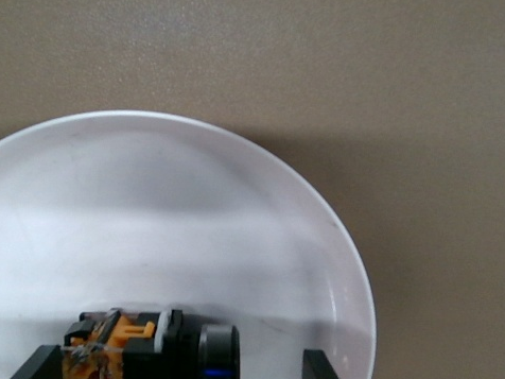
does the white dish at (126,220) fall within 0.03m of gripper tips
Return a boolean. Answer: False
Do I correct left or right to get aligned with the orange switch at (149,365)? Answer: left
